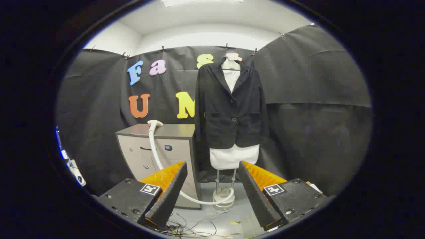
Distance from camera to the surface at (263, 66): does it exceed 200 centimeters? Nope.
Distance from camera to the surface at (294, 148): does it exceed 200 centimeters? Nope.
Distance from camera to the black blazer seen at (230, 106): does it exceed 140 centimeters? Nope.
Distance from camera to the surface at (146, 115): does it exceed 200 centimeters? Nope.
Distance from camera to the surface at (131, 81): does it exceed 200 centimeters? Nope.
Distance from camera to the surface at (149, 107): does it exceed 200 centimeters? Nope.
